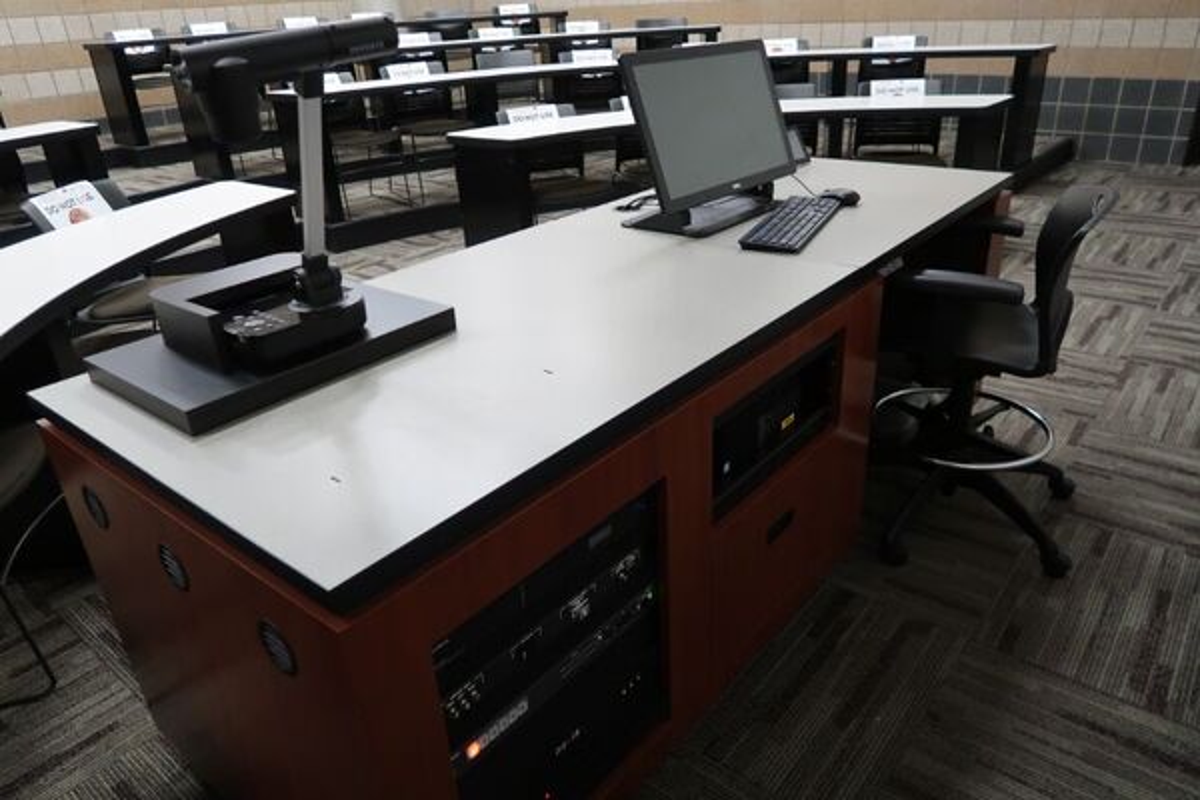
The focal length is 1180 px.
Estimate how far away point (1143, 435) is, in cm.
343.6
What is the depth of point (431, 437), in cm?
190.3
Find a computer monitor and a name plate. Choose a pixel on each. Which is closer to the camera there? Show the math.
Computer monitor: at (709, 135), depth: about 283.3 cm
Name plate: at (71, 205), depth: about 356.9 cm
Compare the depths: 283.3 < 356.9
Closer to the camera: computer monitor
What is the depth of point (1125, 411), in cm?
357.5
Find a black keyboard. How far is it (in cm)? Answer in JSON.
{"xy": [791, 225], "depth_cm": 276.0}
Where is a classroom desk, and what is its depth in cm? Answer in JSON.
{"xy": [509, 147], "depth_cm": 442.5}
